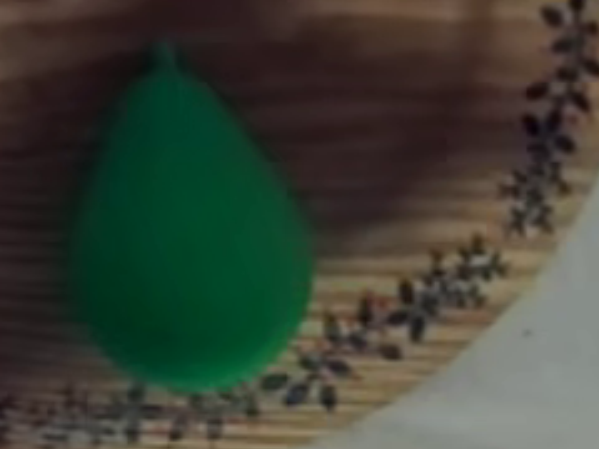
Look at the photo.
the green pear at (x=185, y=255) distance from lens (centimeters): 22.0
viewer distance to pixel (x=273, y=91) (centimeters): 26.9
foreground pick, pixel (x=388, y=320) vs pixel (x=193, y=113): pixel (x=193, y=113)
pixel (x=310, y=26) depth (from camera) (centimeters): 26.6
Euclidean pixel (x=310, y=26)–the green pear at (x=185, y=255) (centimeters): 8.3
